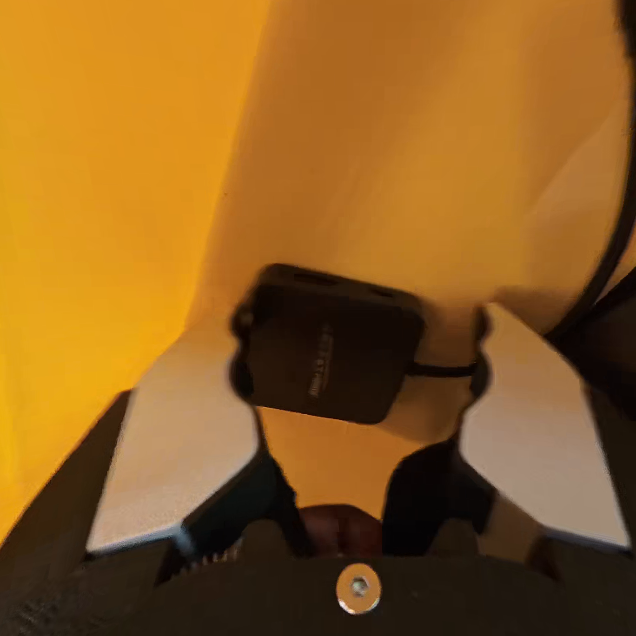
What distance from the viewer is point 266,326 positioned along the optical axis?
0.130m

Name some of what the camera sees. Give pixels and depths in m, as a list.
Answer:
- yellow bin (85, 125): 0.059 m
- black switch (326, 347): 0.133 m

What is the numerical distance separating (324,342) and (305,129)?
0.066 meters

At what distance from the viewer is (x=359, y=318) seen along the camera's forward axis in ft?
0.407

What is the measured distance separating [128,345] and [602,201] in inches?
6.00

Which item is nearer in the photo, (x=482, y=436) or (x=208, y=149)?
(x=482, y=436)

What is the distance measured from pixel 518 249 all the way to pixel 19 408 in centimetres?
14.4

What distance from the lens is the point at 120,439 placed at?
0.262 ft

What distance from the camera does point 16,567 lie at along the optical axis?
60mm

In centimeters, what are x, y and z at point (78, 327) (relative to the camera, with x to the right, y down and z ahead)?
(-5.4, 0.2, 9.4)

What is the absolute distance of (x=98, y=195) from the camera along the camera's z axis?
0.073m

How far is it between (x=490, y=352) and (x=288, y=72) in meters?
0.090

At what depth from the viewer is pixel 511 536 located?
60 mm

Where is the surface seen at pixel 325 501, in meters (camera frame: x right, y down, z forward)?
(0.005, 0.084, 0.169)

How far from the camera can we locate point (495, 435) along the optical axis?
0.071 m

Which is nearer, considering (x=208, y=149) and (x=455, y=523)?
(x=455, y=523)

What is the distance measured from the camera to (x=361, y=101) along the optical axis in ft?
0.337

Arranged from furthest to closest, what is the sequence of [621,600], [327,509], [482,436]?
[327,509] → [482,436] → [621,600]
